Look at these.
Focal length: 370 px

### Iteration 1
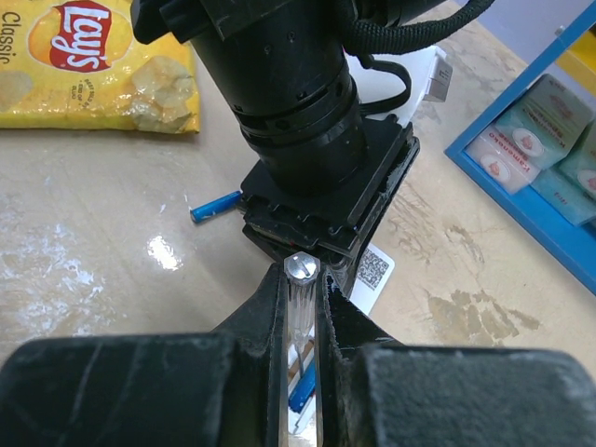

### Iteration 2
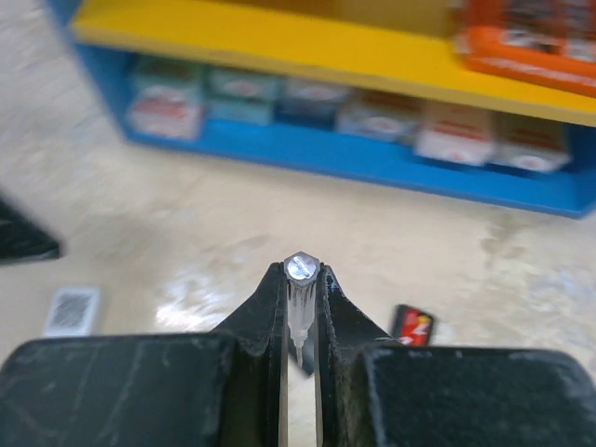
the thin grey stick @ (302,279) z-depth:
0.133 meters
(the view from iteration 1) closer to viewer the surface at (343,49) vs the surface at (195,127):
The surface at (343,49)
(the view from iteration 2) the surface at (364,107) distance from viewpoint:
0.356 meters
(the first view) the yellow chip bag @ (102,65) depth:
0.287 meters
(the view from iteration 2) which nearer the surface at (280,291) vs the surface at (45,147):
The surface at (280,291)
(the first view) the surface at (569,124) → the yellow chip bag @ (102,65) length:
0.438 meters
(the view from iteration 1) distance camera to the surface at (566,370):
0.033 meters
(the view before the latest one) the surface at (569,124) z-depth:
0.369 meters
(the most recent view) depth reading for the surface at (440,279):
0.358 meters
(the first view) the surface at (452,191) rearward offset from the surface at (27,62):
0.099 meters
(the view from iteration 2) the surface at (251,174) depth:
0.393 meters
